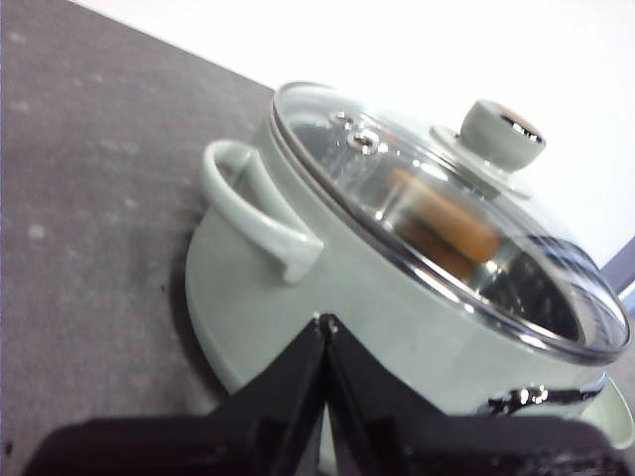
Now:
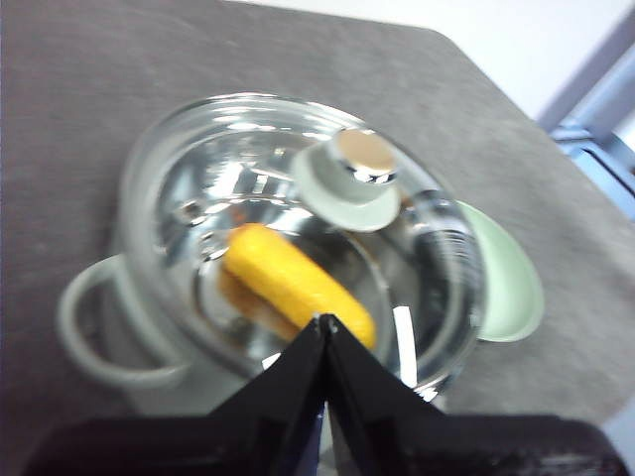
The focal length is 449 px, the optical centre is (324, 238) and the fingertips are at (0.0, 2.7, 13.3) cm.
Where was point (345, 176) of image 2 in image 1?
[502, 124]
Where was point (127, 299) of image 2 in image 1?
[262, 178]
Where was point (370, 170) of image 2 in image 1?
[525, 126]
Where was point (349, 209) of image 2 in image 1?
[492, 170]
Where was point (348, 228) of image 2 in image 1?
[494, 181]
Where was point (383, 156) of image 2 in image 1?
[532, 126]
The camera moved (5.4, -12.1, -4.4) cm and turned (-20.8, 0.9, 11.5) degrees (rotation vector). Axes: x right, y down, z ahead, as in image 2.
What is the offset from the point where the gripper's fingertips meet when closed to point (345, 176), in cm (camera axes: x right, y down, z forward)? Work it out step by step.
Match in image 1: (502, 124)
Lens distortion: small
Without the rotation = (502, 124) rotated by (20.8, -0.9, -11.5) degrees = (479, -117)
Parallax in y = -117 - 176 = -293 px
Pixels from centre = -117 - 238 = -355 px
Depth = (focal length * move down - pixels from centre * move ahead) / parallax = (449 * (-12.1) - (-355) * (-4.4)) / (-293) = (-5432.9 - 1562) / (-293) = -6994.9 / (-293) = 23.9 cm
Right of the camera = (x - centre x) * depth / focal length = (345 - 324) * 23.9 / 449 = 1.1 cm
Down from the camera = (y - centre y) * depth / focal length = (176 - 238) * 23.9 / 449 = -3.3 cm
From the fingertips = (right, down, depth) - fingertips = (1.1, -3.3, 23.9) - (0.0, 2.7, 13.3) = (1.1, -6.0, 10.6) cm
Would closing now pinch that exact spot? no
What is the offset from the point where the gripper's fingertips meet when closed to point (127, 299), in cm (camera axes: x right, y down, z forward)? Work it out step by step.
Match in image 1: (262, 178)
Lens distortion: small
Without the rotation = (262, 178) rotated by (20.8, -0.9, -11.5) degrees = (217, 13)
Parallax in y = 13 - 299 = -286 px
Pixels from centre = 13 - 238 = -225 px
Depth = (focal length * move down - pixels from centre * move ahead) / parallax = (449 * (-12.1) - (-225) * (-4.4)) / (-286) = (-5432.9 - 990) / (-286) = -6422.9 / (-286) = 22.5 cm
Right of the camera = (x - centre x) * depth / focal length = (127 - 324) * 22.5 / 449 = -9.9 cm
Down from the camera = (y - centre y) * depth / focal length = (299 - 238) * 22.5 / 449 = 3.1 cm
From the fingertips = (right, down, depth) - fingertips = (-9.9, 3.1, 22.5) - (0.0, 2.7, 13.3) = (-9.9, 0.4, 9.2) cm
Would closing now pinch that exact spot? no
